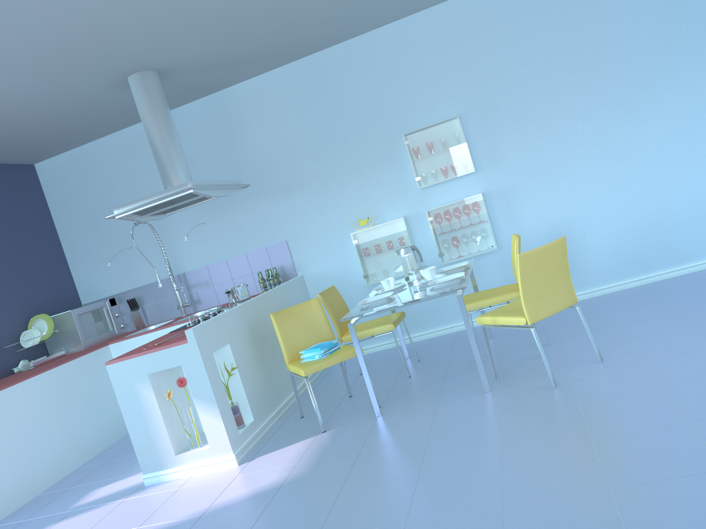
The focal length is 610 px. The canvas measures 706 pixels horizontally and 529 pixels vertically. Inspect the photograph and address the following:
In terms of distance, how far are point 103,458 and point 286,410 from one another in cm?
146

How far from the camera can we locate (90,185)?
220 inches

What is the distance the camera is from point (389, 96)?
487 centimetres

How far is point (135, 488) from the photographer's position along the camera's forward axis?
3.53m

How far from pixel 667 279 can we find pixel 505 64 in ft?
6.61

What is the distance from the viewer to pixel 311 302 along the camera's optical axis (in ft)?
13.0

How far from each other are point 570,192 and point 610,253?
556 mm

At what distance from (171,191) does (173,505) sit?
1870mm

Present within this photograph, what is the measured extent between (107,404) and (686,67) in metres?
5.04

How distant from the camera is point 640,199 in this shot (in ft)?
14.9

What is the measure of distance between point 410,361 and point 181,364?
1.75m

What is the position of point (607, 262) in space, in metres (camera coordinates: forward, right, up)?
(4.66, 1.94, 0.01)

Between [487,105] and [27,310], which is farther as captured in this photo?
[27,310]

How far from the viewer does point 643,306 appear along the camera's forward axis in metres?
4.01

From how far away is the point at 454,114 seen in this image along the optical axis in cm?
477

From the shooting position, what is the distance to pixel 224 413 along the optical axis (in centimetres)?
341

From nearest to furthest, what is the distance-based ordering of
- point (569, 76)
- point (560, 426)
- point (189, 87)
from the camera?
point (560, 426)
point (569, 76)
point (189, 87)

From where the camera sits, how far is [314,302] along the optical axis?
13.0 ft

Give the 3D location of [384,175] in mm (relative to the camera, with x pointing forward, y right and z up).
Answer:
(4964, 255, 725)

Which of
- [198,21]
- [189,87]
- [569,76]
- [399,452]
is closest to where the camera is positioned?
[399,452]

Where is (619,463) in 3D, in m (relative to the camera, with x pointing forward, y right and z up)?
(2.15, 0.94, -0.70)

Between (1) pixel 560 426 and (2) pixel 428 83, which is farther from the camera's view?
(2) pixel 428 83

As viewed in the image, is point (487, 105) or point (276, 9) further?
point (487, 105)
